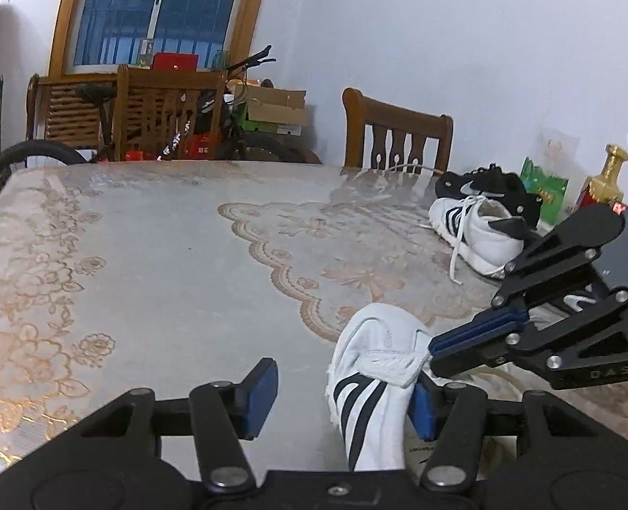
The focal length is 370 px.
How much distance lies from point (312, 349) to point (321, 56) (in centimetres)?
206.4

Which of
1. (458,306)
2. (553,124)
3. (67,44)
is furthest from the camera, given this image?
(67,44)

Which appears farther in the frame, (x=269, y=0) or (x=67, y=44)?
(x=269, y=0)

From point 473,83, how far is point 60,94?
212.3cm

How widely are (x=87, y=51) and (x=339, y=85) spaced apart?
1.646 meters

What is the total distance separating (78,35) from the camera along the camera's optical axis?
1.668m

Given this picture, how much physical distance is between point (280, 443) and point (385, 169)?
0.930 metres

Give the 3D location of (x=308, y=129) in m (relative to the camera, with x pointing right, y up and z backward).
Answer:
(-0.042, 0.745, -2.092)

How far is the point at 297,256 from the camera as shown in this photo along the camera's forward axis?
0.386 metres

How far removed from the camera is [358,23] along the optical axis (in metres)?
1.622

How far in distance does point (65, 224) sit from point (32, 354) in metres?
0.217

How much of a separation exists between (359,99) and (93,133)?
1.707 metres

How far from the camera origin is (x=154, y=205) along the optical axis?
1.448 feet

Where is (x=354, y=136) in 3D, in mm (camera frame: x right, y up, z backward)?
(100, 306, -907)

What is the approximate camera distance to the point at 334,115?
1.899m

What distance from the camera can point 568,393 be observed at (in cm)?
24.9

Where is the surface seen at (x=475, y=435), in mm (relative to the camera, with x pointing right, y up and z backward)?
(35, -40, -69)

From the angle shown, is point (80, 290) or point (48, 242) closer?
point (80, 290)

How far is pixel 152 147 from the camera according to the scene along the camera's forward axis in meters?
1.354

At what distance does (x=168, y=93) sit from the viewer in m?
1.152

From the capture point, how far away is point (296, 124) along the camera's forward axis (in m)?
1.967

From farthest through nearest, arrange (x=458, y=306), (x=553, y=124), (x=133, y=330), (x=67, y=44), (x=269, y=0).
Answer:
(x=269, y=0) → (x=67, y=44) → (x=553, y=124) → (x=458, y=306) → (x=133, y=330)

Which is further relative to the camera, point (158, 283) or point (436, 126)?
point (436, 126)
